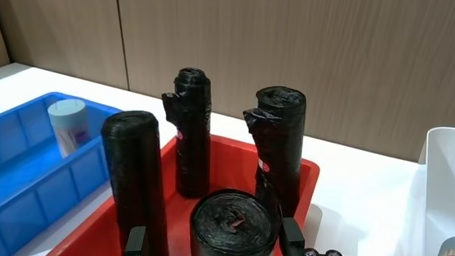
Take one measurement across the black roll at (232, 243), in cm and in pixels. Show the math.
Actual size ≈ 4.2 cm
Edges: (191, 244), (274, 243)
Apparent size = √((274 − 191)² + (244 − 243)²) = 83 px
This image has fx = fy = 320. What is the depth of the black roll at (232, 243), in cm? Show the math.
Depth = focal length × actual size ÷ apparent size = 320 × 4.2 ÷ 83 = 16.2 cm
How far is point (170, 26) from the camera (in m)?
0.58
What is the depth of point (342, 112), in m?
0.51
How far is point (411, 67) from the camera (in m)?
0.43
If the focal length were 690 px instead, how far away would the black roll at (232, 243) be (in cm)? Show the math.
Depth = focal length × actual size ÷ apparent size = 690 × 4.2 ÷ 83 = 34.9 cm
